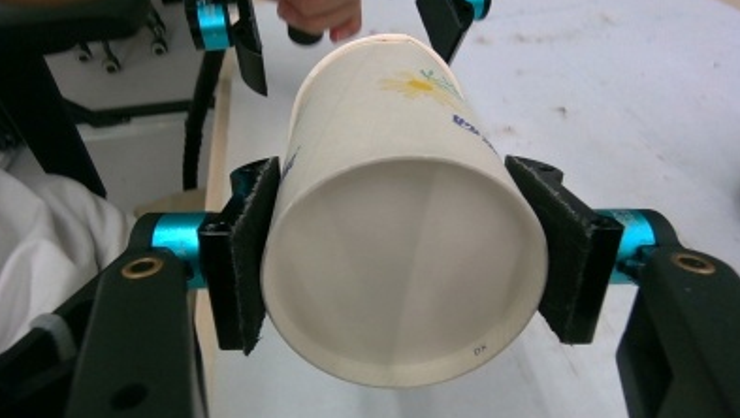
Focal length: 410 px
line length the surface at (12, 25) to the surface at (381, 217): 444 mm.
line length the surface at (332, 208) to the surface at (443, 189): 19 mm.
line length the surface at (174, 144) to the surface at (594, 179): 1193 mm.
deeper object, the surface at (443, 189) vs the surface at (594, 179): The surface at (594, 179).
closer to camera (the surface at (381, 217) vs the surface at (12, 25)): The surface at (381, 217).
depth at the surface at (332, 208): 71 mm.
farther from lens, the surface at (283, 315) or the surface at (174, 144): The surface at (174, 144).
